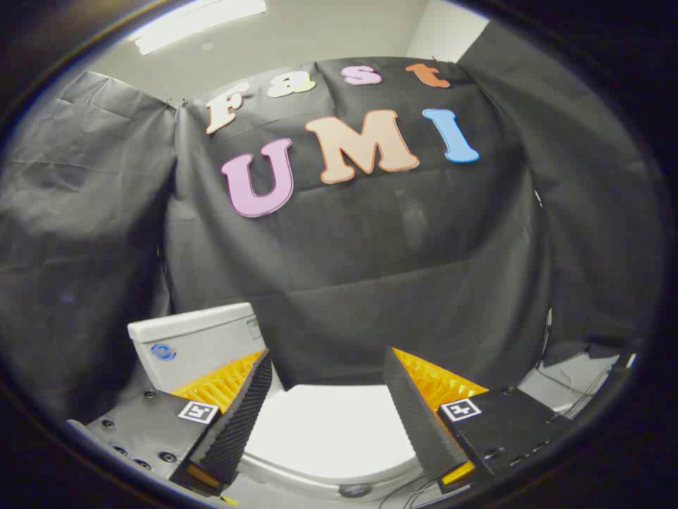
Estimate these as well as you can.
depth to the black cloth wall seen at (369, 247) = 28.7 in.
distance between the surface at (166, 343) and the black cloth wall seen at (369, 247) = 24.8 in.
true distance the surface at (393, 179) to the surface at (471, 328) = 25.0 in.
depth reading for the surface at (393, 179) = 28.6 in.
